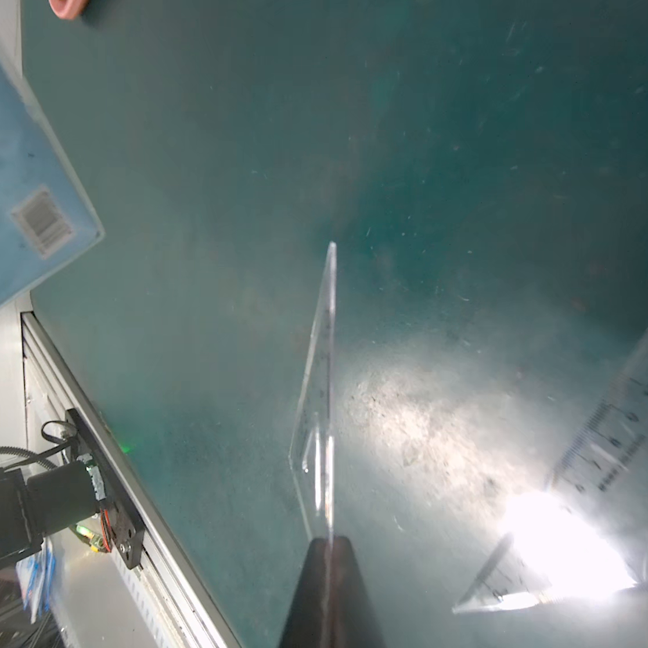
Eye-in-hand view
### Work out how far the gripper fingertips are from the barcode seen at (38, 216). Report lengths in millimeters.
154mm

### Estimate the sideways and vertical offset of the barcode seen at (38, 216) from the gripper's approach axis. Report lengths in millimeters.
left: 109mm, up: 61mm

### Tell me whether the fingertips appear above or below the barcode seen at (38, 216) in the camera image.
below

